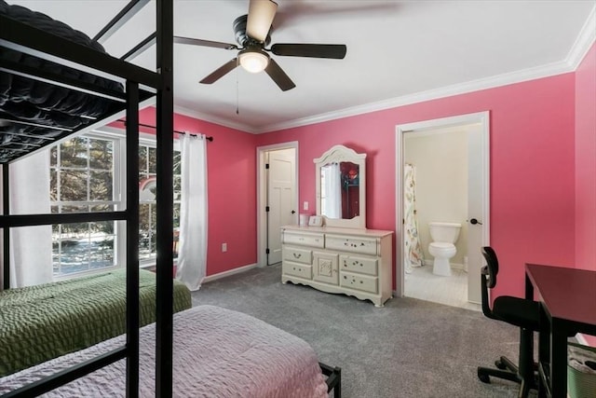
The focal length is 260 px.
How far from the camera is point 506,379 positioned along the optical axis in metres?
1.77

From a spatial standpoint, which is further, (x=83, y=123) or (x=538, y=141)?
(x=538, y=141)

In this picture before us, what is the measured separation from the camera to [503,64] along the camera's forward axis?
245cm

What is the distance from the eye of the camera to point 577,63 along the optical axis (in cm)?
226

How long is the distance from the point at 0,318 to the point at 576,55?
4361 mm

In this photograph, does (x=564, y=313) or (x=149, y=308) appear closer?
(x=564, y=313)

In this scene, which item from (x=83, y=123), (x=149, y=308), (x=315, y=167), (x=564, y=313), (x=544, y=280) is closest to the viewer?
(x=83, y=123)

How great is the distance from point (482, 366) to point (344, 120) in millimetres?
3029

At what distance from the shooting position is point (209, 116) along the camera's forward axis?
12.7 ft

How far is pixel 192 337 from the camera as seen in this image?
121 cm

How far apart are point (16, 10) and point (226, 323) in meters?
1.31

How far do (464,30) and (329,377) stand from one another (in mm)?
2495

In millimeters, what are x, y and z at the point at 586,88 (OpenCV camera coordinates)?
(2304, -886, 2117)

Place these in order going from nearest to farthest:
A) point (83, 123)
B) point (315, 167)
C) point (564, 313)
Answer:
point (83, 123), point (564, 313), point (315, 167)

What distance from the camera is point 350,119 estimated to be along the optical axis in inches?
145

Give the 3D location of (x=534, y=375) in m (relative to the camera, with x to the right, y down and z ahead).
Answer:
(1.50, 1.12, 1.68)

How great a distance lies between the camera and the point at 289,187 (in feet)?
16.8

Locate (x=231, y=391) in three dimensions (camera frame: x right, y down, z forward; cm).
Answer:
(-23, 65, 90)

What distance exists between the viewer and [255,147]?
4.65 m

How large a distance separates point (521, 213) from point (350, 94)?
2162mm

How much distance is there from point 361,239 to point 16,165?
129 inches

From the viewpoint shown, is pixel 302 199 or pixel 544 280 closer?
pixel 544 280

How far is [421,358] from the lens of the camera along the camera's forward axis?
203 cm
